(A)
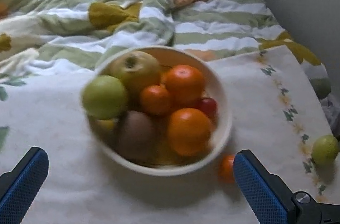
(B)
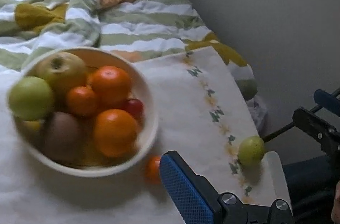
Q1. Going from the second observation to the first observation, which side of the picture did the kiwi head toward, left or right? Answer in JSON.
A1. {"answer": "right"}

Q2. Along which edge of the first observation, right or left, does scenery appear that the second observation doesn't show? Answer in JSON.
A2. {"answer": "left"}

